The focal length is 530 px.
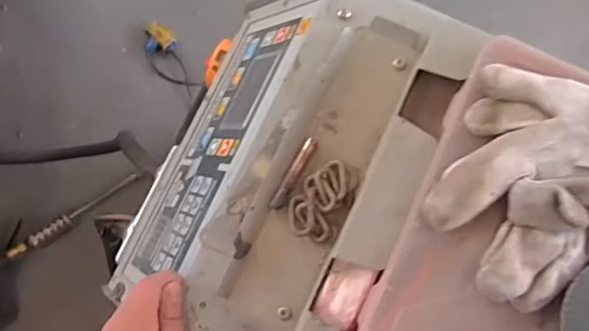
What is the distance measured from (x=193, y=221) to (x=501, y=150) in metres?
0.284

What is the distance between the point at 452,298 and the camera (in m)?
0.368

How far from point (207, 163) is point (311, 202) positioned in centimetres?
16.0

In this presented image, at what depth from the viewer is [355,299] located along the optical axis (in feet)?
1.318

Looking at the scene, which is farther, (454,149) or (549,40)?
(549,40)

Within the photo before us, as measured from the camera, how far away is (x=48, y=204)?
136.1 centimetres

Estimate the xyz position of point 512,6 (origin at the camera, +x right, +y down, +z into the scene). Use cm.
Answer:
(67.6, -49.0, 163.6)

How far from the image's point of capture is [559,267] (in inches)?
14.02

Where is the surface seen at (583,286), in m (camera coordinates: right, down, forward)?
(0.203, 0.085, 0.355)

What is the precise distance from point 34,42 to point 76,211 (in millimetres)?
500

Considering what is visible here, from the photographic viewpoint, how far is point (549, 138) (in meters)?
0.361

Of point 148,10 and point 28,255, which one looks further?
point 148,10

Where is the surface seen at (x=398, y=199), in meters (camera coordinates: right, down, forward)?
(0.083, 0.028, 0.414)

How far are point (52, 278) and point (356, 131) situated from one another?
3.842ft

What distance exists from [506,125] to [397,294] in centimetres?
14.5

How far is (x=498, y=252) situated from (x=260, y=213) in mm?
186

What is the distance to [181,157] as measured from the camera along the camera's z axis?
60.2 centimetres

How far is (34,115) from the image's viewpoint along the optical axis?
54.95 inches

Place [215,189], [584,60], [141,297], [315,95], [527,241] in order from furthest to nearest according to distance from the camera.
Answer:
[584,60] > [215,189] > [315,95] > [141,297] > [527,241]

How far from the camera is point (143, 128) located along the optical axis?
1.340 meters

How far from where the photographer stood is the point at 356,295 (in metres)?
0.400

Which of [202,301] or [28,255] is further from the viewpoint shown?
[28,255]

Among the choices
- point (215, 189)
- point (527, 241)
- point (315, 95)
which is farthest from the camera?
point (215, 189)
